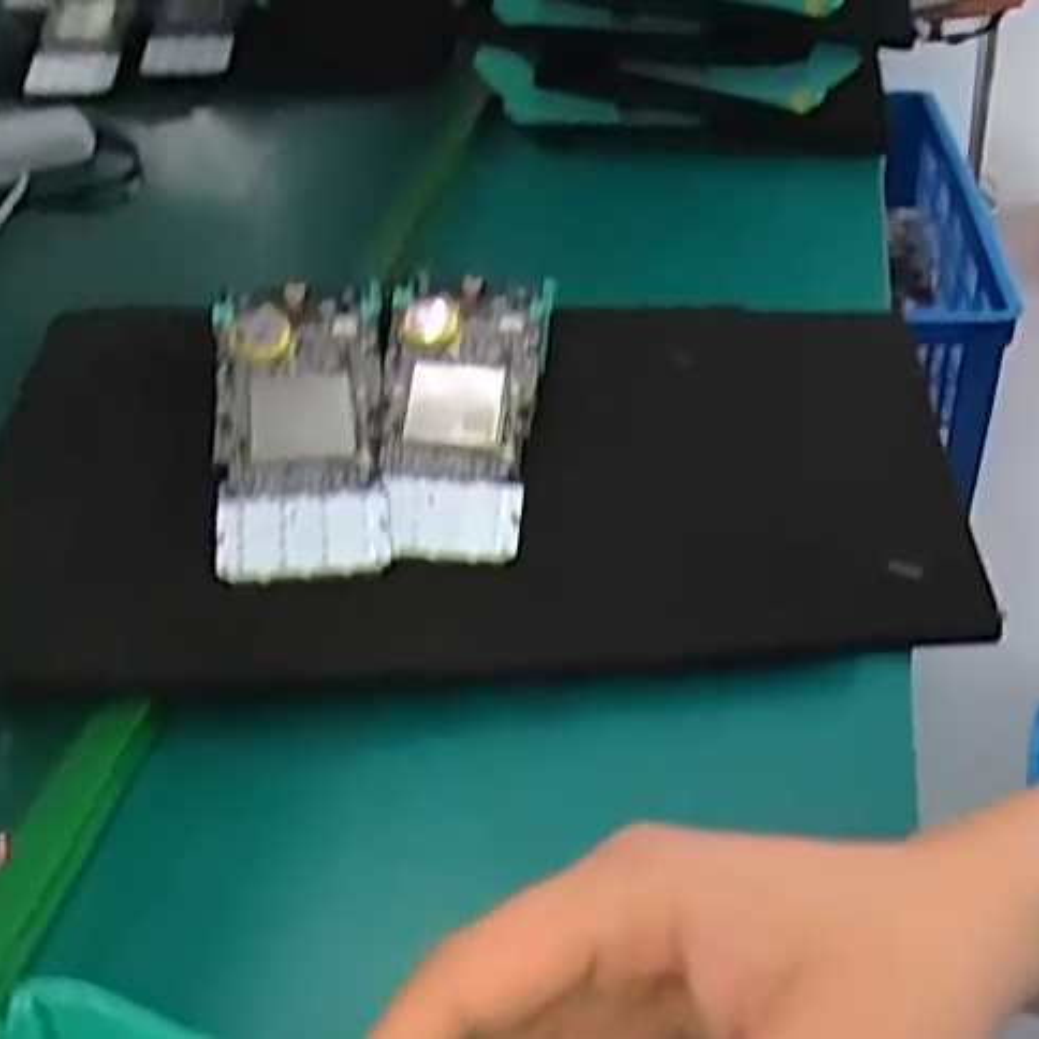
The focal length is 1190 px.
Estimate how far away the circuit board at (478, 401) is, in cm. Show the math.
Endpoints: (473, 275), (438, 562)
Physical span ≈ 12.5 cm
Span in pixels = √((473 − 438)² + (562 − 275)²) = 289 px
Depth = focal length × physical span / span in pixels = 1190 × 12.5 / 289 = 51.5 cm
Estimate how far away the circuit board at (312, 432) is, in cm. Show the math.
Endpoints: (294, 282), (304, 579)
Physical span ≈ 12.4 cm
Span in pixels = √((304 − 294)² + (579 − 282)²) = 297 px
Depth = focal length × physical span / span in pixels = 1190 × 12.4 / 297 = 49.7 cm
